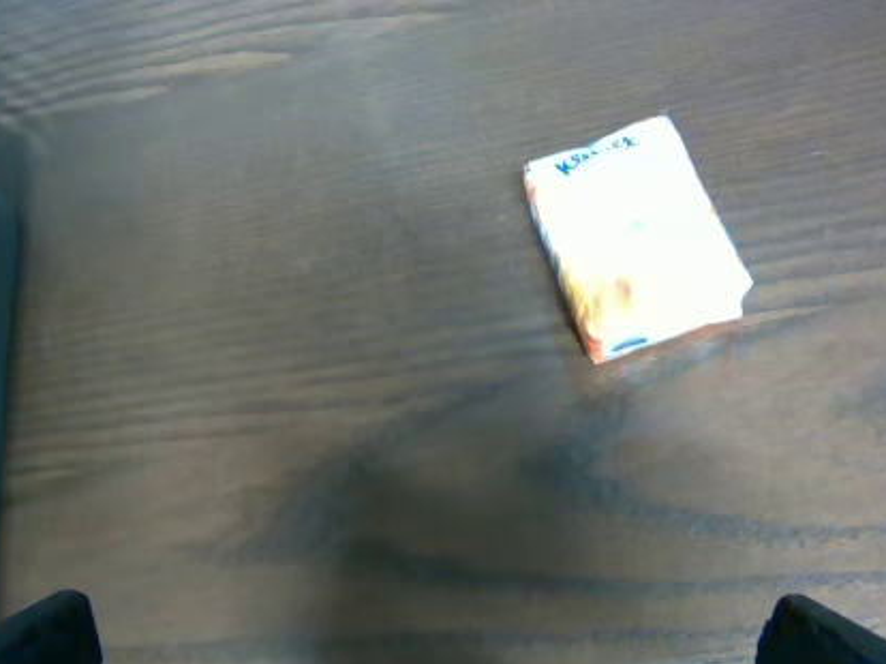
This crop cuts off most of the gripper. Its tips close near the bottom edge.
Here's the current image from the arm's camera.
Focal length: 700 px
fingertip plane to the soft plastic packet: 146 millimeters.
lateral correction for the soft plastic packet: Right.
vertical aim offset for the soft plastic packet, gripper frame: Up 4 millimeters.
